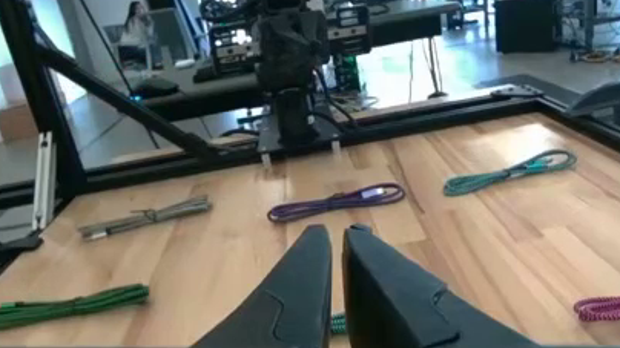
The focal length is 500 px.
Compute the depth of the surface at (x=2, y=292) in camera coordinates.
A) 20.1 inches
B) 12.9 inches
A) 20.1 inches
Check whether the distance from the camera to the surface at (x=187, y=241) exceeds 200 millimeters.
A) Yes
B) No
A) Yes
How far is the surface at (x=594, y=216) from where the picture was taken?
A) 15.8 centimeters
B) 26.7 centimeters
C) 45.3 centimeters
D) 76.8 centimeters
C) 45.3 centimeters
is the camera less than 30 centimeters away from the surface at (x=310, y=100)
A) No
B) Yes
A) No
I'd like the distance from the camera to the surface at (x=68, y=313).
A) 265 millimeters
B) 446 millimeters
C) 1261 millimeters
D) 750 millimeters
B) 446 millimeters
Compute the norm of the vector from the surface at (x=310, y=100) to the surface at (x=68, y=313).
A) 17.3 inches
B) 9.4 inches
A) 17.3 inches
